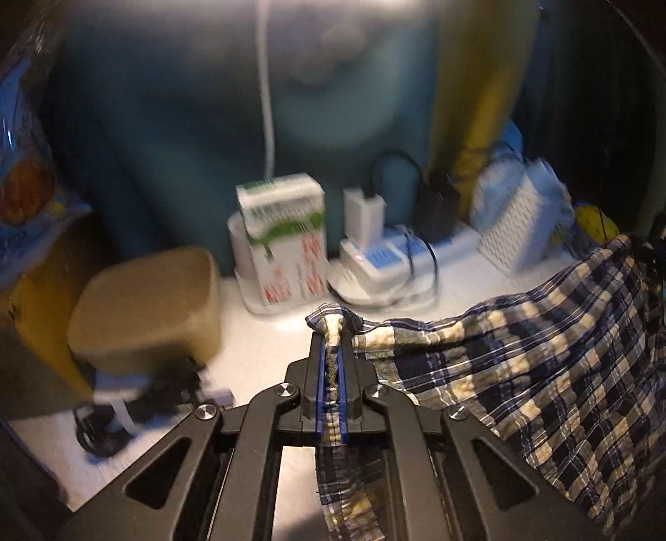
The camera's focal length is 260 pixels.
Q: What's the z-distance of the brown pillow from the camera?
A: not in view
Q: Is pixel (x=160, y=153) set back farther from the camera than the white basket?
A: no
Q: Is a white tabletop in the frame?
A: yes
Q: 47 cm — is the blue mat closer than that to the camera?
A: can't see any blue mat
